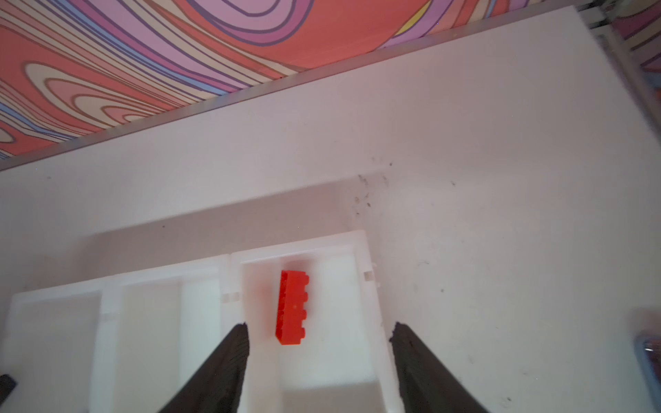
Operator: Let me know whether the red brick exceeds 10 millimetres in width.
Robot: Yes.
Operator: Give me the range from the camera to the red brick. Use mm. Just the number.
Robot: 224
